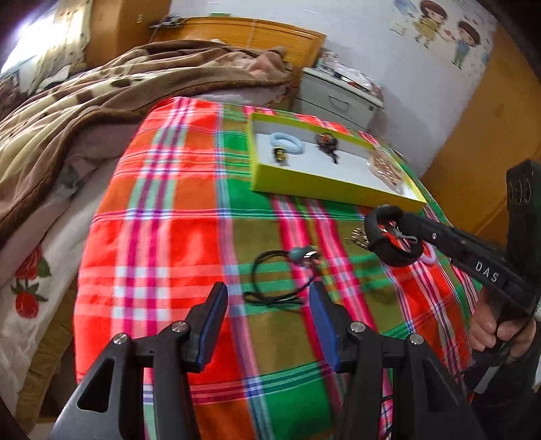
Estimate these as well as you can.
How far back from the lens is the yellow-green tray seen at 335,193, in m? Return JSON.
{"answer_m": 0.226}
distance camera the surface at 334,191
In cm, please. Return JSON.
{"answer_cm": 22.3}
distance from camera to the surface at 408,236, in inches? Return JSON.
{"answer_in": 5.9}
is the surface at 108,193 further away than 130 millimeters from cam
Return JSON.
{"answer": true}
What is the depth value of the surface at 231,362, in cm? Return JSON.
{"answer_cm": 11.2}
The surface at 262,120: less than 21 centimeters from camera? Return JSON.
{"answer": false}
